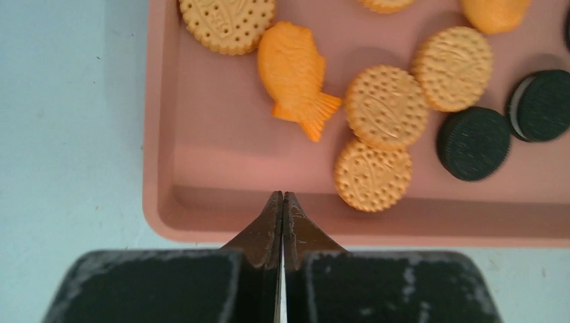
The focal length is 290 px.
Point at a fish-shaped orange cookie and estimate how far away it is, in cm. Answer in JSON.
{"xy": [290, 60], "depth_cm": 14.7}
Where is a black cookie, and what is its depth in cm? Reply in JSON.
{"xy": [474, 134], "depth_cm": 17.6}
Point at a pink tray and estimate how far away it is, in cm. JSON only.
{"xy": [226, 154], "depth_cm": 17.0}
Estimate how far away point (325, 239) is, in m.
0.085
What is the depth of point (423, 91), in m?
0.168
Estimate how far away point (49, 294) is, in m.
0.185
